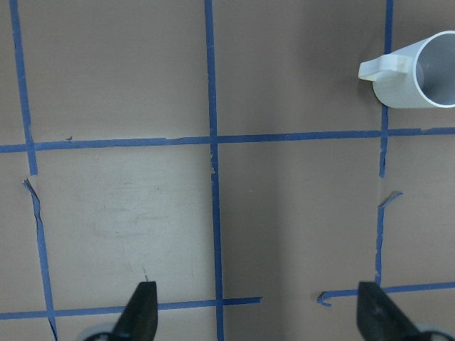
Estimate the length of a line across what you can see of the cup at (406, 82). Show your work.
True size ~ 7.2 cm
Opposite edges: (406, 46), (406, 107)
Size in pixels = 107 - 46 = 61 px
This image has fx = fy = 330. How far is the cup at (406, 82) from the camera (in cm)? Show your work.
Depth = focal length * true size / size in pixels = 330 * 7.2 / 61 = 39.0 cm
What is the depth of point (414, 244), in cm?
49.1
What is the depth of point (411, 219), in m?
0.48
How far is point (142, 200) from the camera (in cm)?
45.1
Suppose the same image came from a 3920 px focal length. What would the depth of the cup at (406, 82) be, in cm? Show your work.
Depth = focal length * true size / size in pixels = 3920 * 7.2 / 61 = 462.7 cm
